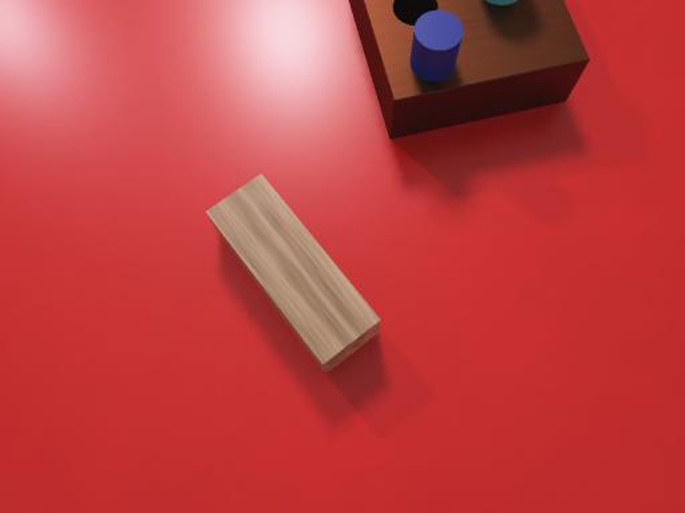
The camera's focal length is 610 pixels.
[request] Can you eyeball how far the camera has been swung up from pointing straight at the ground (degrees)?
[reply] 19
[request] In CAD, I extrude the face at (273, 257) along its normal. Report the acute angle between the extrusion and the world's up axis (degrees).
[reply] 0
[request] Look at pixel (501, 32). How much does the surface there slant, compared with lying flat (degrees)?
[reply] 0
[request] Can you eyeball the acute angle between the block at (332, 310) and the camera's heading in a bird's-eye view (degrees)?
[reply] 35
